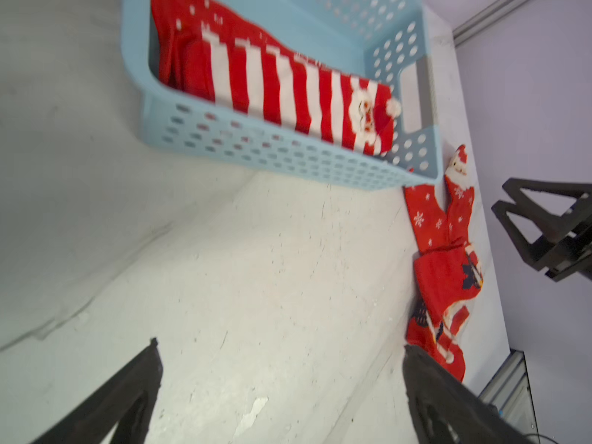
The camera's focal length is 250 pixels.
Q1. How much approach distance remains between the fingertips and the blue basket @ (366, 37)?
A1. 13.1 in

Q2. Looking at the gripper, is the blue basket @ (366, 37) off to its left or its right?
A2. right

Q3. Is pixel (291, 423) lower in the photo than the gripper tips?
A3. yes

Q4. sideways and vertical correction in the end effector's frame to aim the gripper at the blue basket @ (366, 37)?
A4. right 4.2 in; up 5.5 in

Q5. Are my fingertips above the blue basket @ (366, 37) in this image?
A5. no

